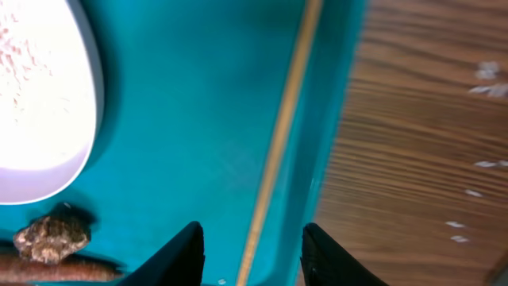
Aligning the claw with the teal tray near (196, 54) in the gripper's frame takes 2.9 centimeters to the left and 5.7 centimeters up.
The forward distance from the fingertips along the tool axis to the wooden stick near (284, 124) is 6.3 centimeters.
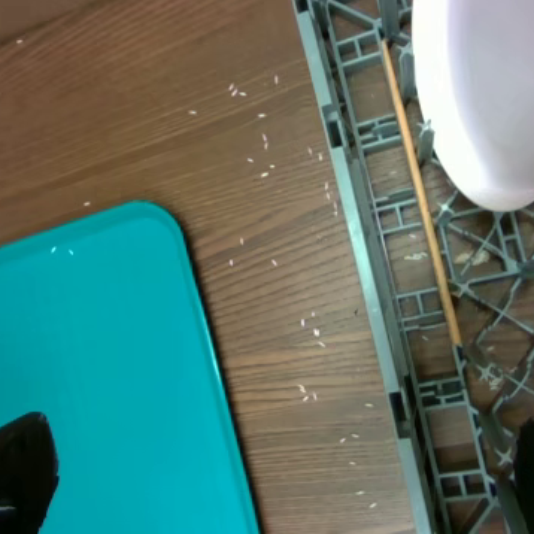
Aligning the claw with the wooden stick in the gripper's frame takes 7.8 centimeters to the right and 6.7 centimeters up.
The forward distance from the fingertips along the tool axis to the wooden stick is 34.5 centimeters.
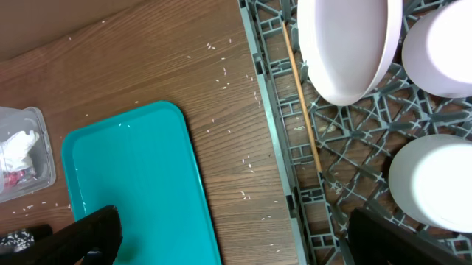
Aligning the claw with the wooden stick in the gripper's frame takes 7.8 centimeters to the right and 6.6 centimeters up.
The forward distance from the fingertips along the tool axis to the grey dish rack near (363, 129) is 26.0 centimeters.
